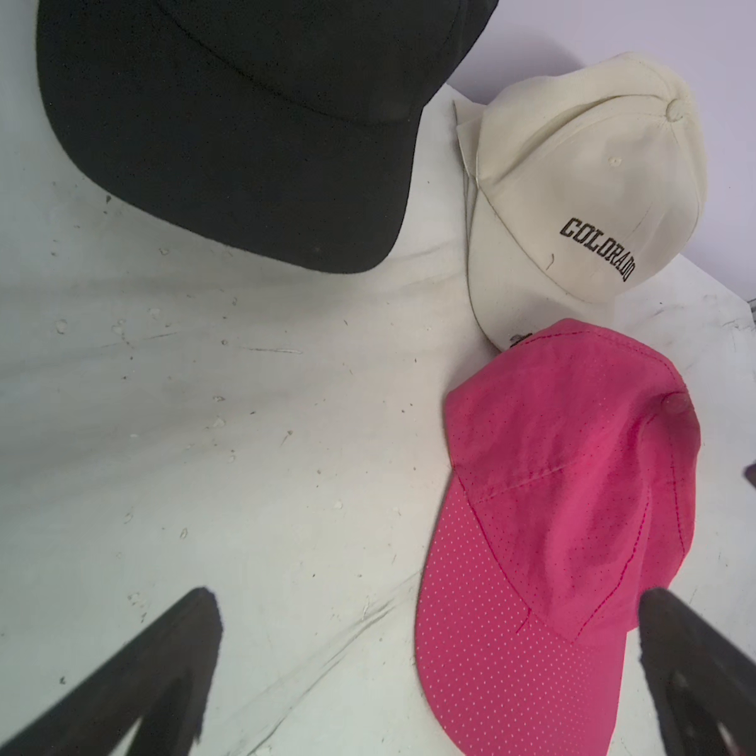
How far laterally do the gripper fingers have to travel to be aligned with the black cap seen at (x=239, y=114) (cm)? Answer in a sentence.

The left/right gap between the gripper fingers and the black cap seen at (x=239, y=114) measures 9.1 centimeters to the left.

How far to go forward till I'm level with the black cap seen at (x=239, y=114) (cm)? Answer in a sentence.

The forward distance from the fingertips along the gripper's pointing direction to the black cap seen at (x=239, y=114) is 16.5 centimeters.

Looking through the gripper camera, what's the vertical distance between the gripper's aim line and the black cap seen at (x=239, y=114) (cm)? Answer in a sentence.

Aligning the fingers with the black cap seen at (x=239, y=114), as seen in the wrist camera, takes a vertical move of 9.9 centimeters up.

